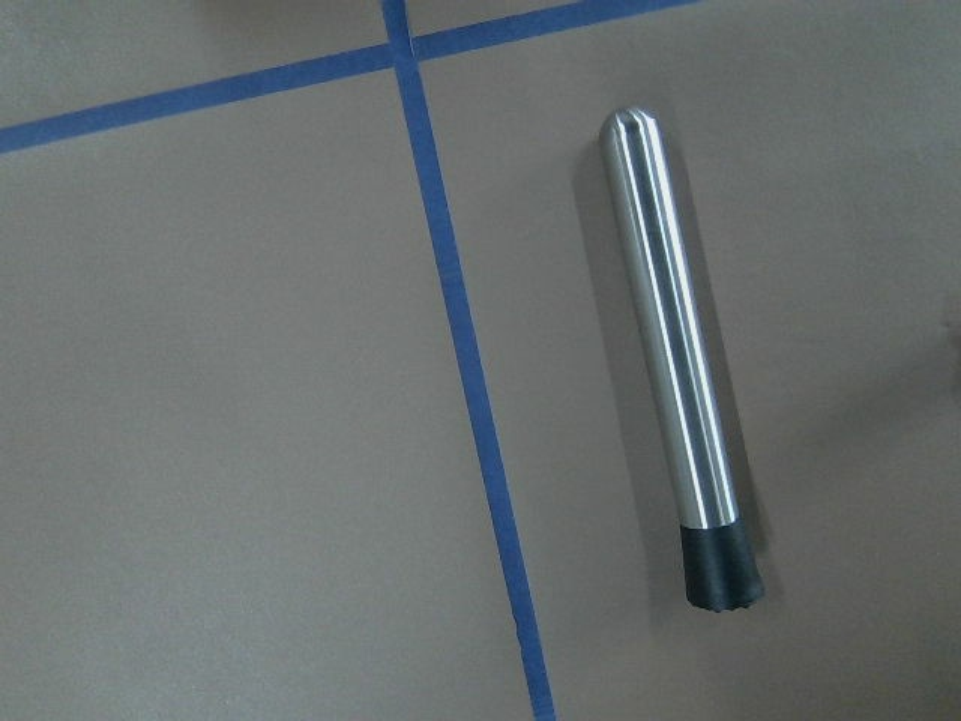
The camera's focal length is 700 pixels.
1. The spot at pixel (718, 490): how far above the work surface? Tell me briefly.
Its height is 18 millimetres.
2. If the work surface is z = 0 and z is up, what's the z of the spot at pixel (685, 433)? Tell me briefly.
Its height is 18 millimetres.
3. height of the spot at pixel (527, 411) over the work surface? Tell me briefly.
Its height is 0 millimetres.
